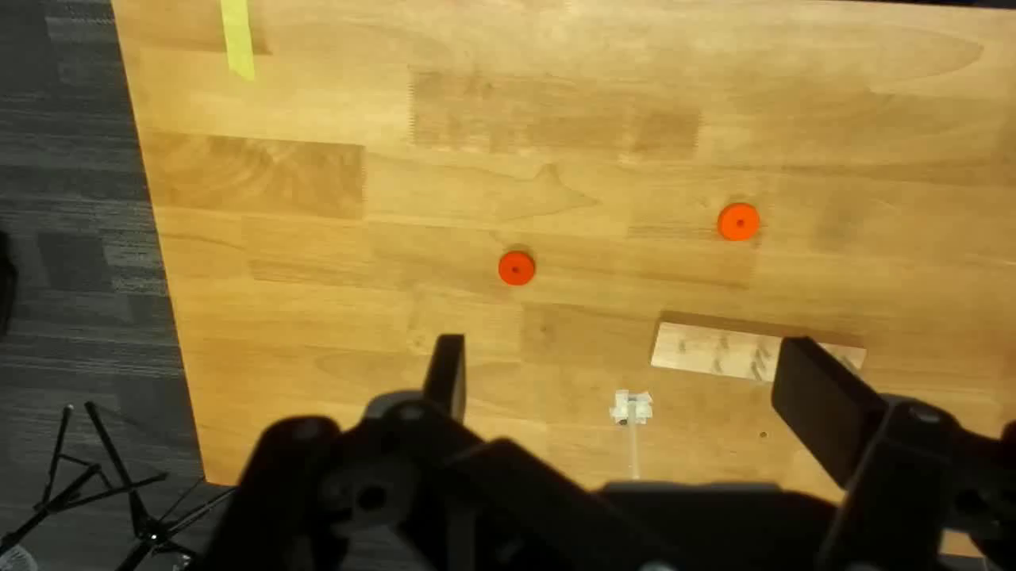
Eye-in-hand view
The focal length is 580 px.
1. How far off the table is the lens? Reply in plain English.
The lens's height over the table is 56.7 cm.
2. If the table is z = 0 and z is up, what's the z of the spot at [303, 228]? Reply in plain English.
Relative to the table, the height of the spot at [303, 228] is 0.0 cm.
